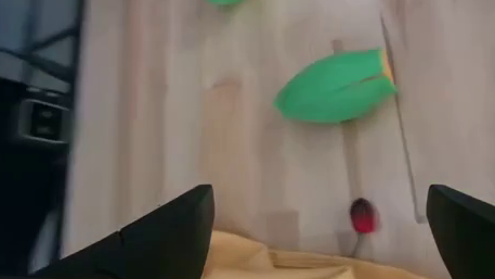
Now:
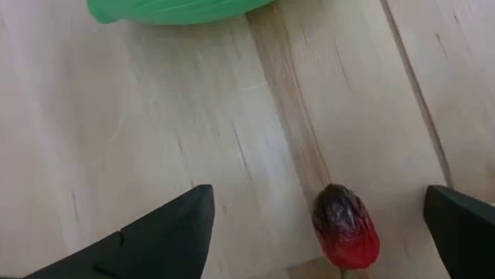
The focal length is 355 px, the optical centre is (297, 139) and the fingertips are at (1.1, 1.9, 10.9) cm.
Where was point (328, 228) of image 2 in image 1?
[354, 214]
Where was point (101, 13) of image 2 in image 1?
[284, 114]
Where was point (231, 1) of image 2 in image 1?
[335, 114]
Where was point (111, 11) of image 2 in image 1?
[289, 116]
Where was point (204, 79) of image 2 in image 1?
[318, 147]
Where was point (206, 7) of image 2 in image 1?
[325, 115]
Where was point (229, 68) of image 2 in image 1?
[329, 144]
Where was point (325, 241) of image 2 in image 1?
[353, 220]
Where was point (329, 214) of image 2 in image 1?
[356, 209]
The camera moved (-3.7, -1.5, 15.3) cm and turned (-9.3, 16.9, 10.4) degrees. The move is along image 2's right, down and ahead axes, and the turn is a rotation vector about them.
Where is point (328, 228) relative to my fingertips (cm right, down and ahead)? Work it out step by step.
Match in image 1: (354, 214)
Lens distortion: small
Without the rotation = (354, 214) rotated by (9.3, -16.9, -10.4) degrees = (256, 153)
Disparity in y = 153 - 228 = -75 px
Pixels from centre = 153 - 139 = 14 px
Depth = (focal length * move down - pixels from centre * move ahead) / disparity = (355 * (-1.5) - 14 * 15.3) / (-75) = (-532.5 - 214.2) / (-75) = -746.7 / (-75) = 10.0 cm
Right of the camera = (x - centre x) * depth / focal length = (328 - 297) * 10.0 / 355 = 0.9 cm
Down from the camera = (y - centre y) * depth / focal length = (228 - 139) * 10.0 / 355 = 2.5 cm
From the fingertips = (right, down, depth) - fingertips = (0.9, 2.5, 10.0) - (1.1, 1.9, 10.9) = (-0.2, 0.6, -0.9) cm
Is that point where the fingertips would close? yes
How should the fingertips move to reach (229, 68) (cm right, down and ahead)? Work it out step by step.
Match in image 1: (329, 144)
Lens distortion: small
Without the rotation = (329, 144) rotated by (9.3, -16.9, -10.4) degrees = (218, 89)
Disparity in y = 89 - 68 = 21 px
Pixels from centre = 89 - 139 = -50 px
Depth = (focal length * move down - pixels from centre * move ahead) / disparity = (355 * (-1.5) - (-50) * 15.3) / 21 = (-532.5 - (-765)) / 21 = 232.5 / 21 = 11.1 cm
Right of the camera = (x - centre x) * depth / focal length = (229 - 297) * 11.1 / 355 = -2.1 cm
Down from the camera = (y - centre y) * depth / focal length = (68 - 139) * 11.1 / 355 = -2.2 cm
From the fingertips = (right, down, depth) - fingertips = (-2.1, -2.2, 11.1) - (1.1, 1.9, 10.9) = (-3.2, -4.1, 0.2) cm
Is that point where the fingertips would close? no
